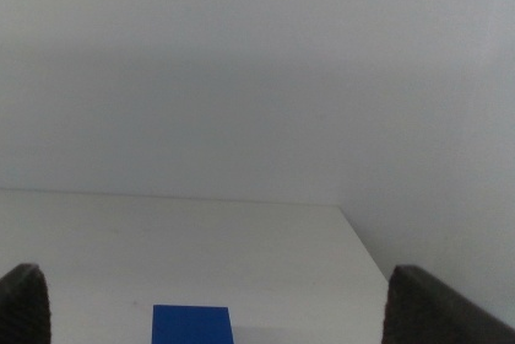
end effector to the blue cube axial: 178 mm
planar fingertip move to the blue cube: Left by 7 mm and down by 153 mm
